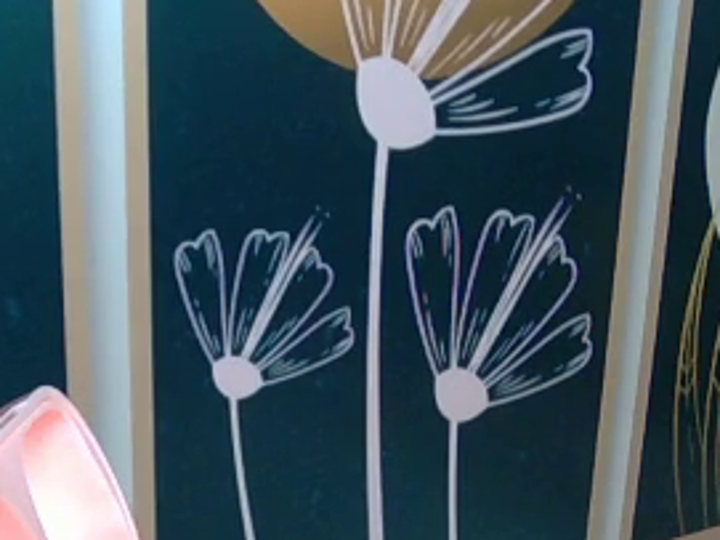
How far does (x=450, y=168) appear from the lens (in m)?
0.580

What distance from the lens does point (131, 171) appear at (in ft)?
1.556

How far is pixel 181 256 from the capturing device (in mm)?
496

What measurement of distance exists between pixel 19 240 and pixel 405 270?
21.3 cm

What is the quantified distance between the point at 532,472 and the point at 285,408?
191mm

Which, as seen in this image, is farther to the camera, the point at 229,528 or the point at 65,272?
the point at 229,528

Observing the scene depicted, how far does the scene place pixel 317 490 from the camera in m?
0.565

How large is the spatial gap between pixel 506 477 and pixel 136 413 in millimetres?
252

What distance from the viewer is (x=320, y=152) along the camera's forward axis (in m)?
0.531

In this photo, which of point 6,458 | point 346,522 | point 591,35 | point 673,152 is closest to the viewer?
point 6,458

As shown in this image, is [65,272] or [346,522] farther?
[346,522]

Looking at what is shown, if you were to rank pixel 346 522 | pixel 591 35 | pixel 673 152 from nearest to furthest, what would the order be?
pixel 346 522 → pixel 591 35 → pixel 673 152

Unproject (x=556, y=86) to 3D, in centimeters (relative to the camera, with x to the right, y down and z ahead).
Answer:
(10.6, -10.0, 61.4)

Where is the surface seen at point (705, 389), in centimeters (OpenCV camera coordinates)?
(22.9, 8.2, 74.0)

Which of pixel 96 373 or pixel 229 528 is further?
pixel 229 528

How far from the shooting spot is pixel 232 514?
1.759 ft

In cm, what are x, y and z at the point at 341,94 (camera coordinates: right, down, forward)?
(-1.1, -8.6, 53.3)

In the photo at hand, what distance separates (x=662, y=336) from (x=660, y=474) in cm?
9.8

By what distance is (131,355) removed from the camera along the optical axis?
488mm

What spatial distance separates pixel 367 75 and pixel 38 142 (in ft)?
0.571

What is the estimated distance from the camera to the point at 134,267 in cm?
48.2

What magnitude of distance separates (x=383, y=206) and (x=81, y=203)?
167 millimetres

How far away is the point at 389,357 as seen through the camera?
0.578 m
